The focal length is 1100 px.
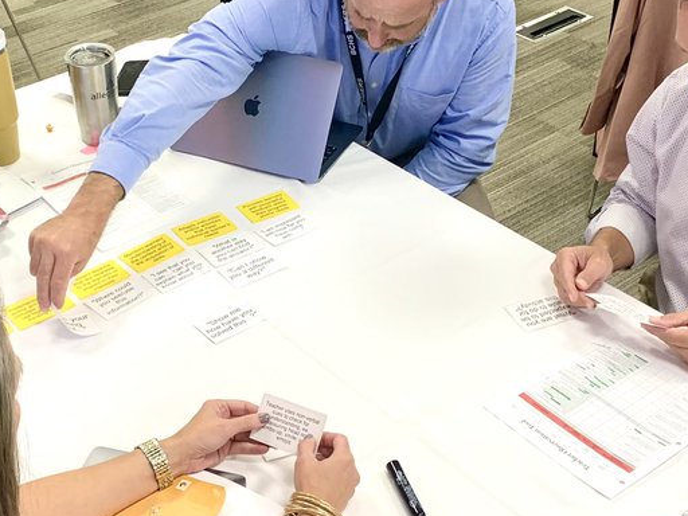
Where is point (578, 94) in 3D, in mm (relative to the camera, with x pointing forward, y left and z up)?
(3925, -818, 576)

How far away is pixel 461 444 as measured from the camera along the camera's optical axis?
4.98 ft

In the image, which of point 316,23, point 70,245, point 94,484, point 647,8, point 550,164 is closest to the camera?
point 94,484

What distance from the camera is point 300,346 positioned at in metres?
1.67

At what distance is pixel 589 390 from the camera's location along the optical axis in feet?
5.25

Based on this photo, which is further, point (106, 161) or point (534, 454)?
point (106, 161)

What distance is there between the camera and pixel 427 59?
2.27m

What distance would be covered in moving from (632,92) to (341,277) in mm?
1510

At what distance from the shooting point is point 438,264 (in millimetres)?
1842

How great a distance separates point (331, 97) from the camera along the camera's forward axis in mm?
1934

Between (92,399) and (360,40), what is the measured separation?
1.02m

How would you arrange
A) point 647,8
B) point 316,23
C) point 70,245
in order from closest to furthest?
1. point 70,245
2. point 316,23
3. point 647,8

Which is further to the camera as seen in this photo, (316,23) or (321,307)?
(316,23)

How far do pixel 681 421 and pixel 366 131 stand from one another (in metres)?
1.07

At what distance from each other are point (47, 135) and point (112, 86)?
0.56ft

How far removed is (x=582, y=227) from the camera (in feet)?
10.7

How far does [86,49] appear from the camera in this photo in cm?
205

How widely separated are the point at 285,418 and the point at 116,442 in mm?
239

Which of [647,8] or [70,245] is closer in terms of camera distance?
[70,245]

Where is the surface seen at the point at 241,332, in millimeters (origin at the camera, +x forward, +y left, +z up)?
(1691, 159, -114)

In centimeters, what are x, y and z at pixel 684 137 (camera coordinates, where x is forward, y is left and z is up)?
(194, -58, 21)

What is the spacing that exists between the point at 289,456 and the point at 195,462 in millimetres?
130

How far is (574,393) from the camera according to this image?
5.24 ft
